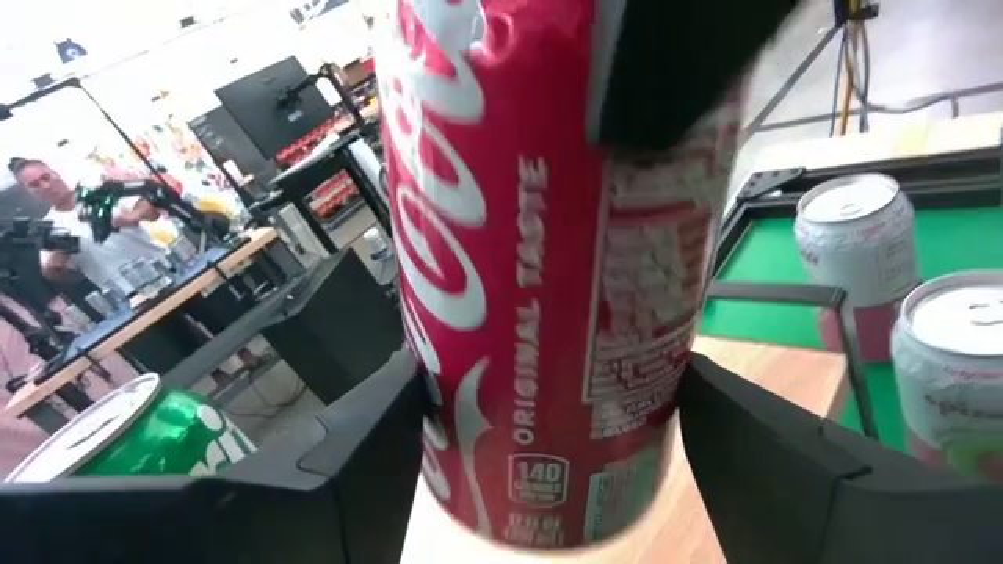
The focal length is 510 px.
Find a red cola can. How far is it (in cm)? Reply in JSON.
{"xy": [555, 232], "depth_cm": 6.7}
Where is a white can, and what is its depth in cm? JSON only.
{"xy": [854, 235], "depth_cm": 30.7}
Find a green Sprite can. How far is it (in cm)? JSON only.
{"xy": [151, 431], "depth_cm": 16.3}
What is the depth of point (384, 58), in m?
0.067
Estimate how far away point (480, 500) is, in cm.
9.8
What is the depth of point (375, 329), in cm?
245.7
